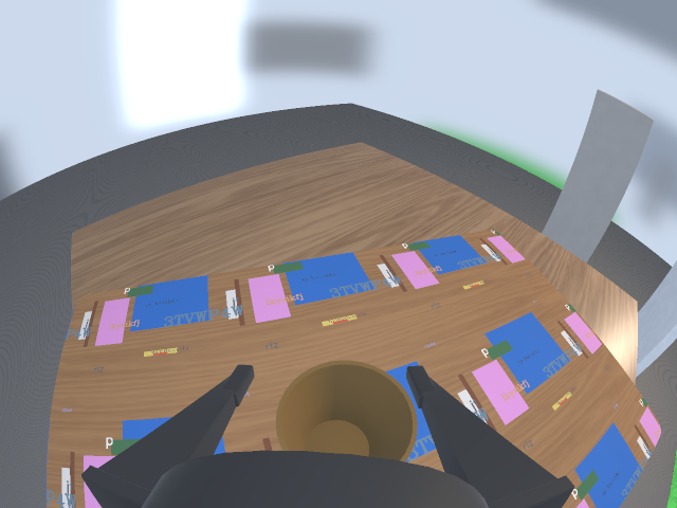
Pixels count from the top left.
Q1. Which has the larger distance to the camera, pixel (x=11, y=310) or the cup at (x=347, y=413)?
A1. Pixel (x=11, y=310)

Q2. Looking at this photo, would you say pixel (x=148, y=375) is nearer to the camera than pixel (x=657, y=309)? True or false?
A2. True

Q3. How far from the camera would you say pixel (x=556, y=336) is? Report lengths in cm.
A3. 29.5 centimetres

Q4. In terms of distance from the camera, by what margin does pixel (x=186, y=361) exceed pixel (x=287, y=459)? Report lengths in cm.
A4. 20.6 centimetres

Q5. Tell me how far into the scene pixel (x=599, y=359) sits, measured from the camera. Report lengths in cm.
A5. 26.2 centimetres

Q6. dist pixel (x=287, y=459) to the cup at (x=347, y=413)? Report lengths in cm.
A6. 19.5 centimetres

